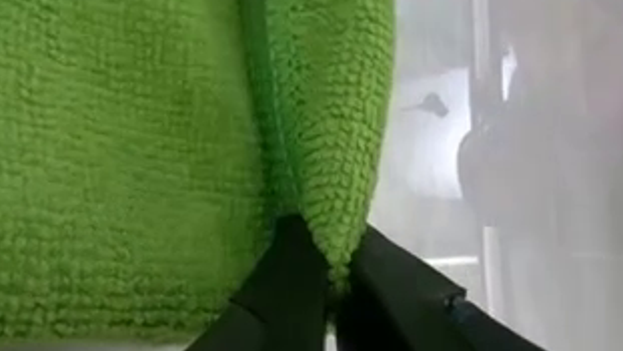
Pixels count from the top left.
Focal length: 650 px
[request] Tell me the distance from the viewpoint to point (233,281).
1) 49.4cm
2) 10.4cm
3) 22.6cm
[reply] 2) 10.4cm
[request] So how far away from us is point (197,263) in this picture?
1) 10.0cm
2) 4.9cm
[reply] 1) 10.0cm
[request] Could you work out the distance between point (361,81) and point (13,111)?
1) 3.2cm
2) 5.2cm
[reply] 2) 5.2cm
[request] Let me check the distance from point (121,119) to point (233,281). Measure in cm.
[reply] 3.1cm
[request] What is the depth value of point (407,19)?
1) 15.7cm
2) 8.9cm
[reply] 1) 15.7cm
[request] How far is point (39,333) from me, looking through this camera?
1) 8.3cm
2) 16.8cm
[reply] 1) 8.3cm
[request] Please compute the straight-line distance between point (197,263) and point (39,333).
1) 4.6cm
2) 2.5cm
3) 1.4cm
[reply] 2) 2.5cm
